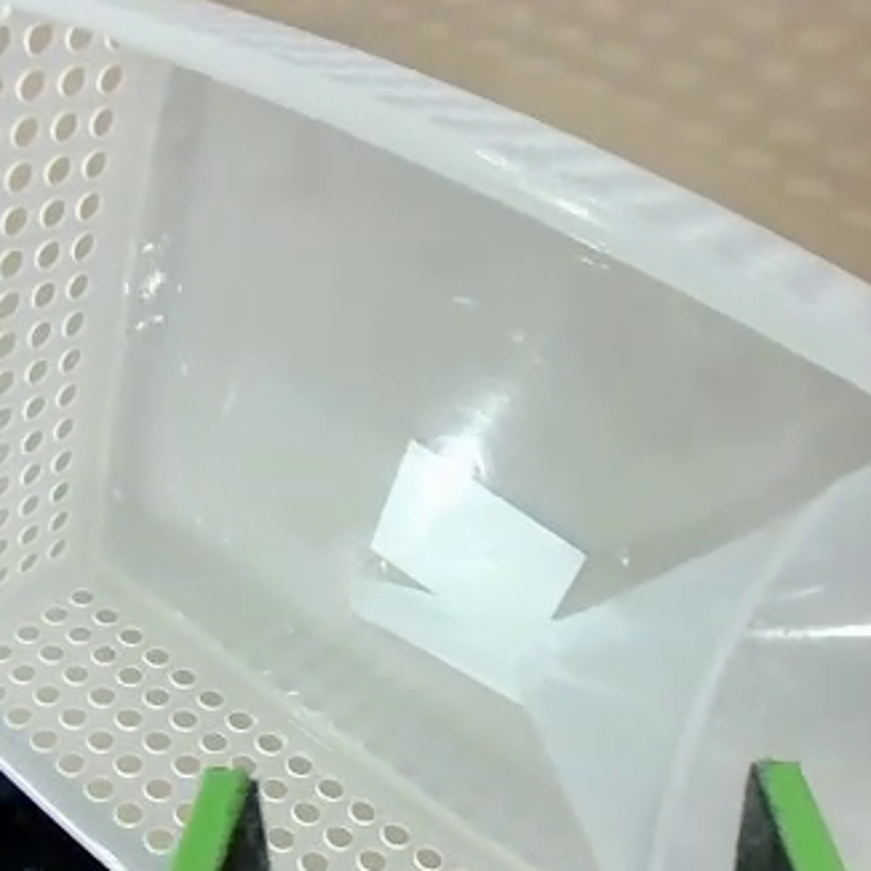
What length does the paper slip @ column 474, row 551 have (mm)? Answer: 51
